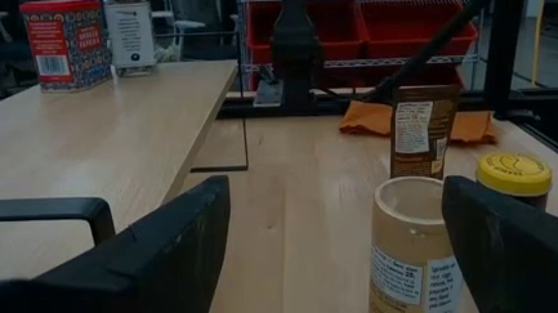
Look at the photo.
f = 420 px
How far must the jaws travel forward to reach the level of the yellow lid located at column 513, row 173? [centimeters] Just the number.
17
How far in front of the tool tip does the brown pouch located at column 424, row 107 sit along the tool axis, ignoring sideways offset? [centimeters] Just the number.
34
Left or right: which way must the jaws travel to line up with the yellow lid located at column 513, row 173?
right
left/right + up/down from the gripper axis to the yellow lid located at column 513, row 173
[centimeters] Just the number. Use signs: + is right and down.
14, 8
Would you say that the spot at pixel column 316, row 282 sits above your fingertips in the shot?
no
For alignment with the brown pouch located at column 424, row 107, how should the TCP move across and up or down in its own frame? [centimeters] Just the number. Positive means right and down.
13, 9
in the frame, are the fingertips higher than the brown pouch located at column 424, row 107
no
